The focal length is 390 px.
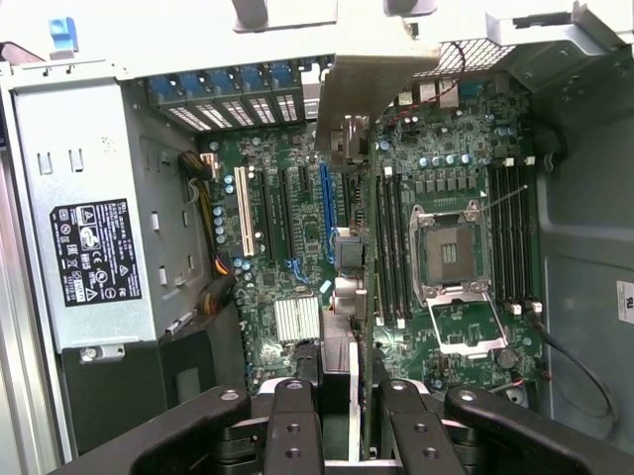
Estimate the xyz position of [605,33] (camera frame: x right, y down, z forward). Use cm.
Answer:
(17.7, -12.8, 23.6)

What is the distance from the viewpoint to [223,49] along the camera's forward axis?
9.05 inches

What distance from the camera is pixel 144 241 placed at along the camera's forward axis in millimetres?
249

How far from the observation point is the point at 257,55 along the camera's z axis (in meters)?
0.23

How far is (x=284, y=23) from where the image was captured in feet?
1.27

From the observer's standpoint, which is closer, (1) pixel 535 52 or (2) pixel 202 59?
(2) pixel 202 59

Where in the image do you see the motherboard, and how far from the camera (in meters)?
[297,247], 0.389 meters

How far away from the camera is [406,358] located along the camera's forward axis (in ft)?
1.31

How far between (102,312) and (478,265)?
1.089 ft

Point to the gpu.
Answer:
(349, 109)

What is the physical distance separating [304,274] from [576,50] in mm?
277

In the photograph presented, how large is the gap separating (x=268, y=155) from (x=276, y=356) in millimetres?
203

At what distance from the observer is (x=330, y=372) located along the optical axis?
0.408 feet

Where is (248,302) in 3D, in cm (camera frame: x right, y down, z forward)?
(-6.8, 6.0, 39.4)

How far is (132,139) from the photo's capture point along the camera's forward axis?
0.25m

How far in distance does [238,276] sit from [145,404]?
158mm

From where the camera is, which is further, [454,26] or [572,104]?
[572,104]

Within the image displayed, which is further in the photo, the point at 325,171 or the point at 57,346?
the point at 325,171

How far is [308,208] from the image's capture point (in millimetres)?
386
